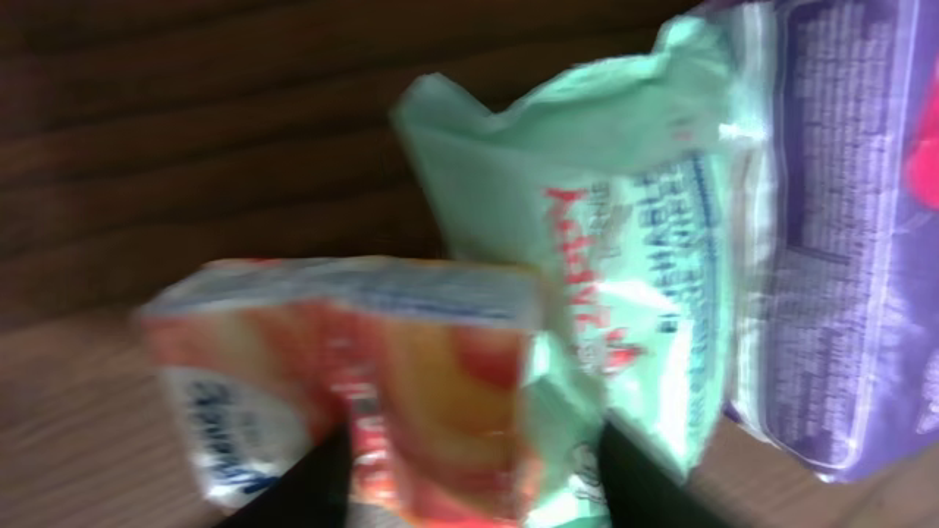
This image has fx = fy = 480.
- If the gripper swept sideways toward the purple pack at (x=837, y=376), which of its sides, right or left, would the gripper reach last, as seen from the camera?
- right
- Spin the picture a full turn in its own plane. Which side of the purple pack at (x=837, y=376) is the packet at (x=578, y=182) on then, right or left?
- left
